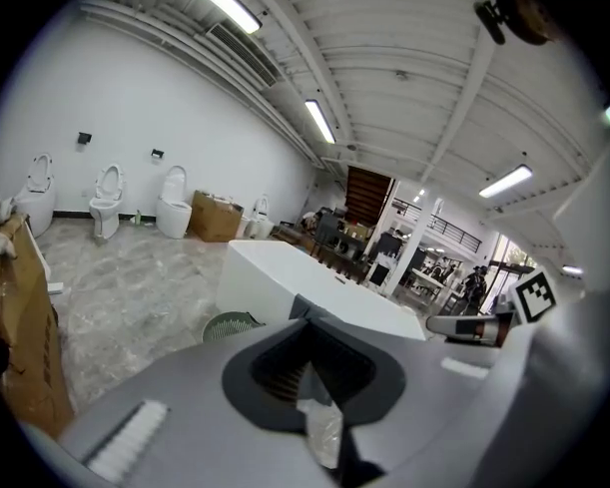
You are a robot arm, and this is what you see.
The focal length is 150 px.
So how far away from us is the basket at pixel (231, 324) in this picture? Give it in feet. 2.4 feet
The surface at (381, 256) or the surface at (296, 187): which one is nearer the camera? The surface at (381, 256)
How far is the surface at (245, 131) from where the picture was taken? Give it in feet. 7.7 feet
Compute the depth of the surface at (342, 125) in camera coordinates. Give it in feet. 7.1 feet
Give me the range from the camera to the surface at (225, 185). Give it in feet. 8.4 feet
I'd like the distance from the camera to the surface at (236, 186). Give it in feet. 9.1 feet
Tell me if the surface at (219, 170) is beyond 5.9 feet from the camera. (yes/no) Yes
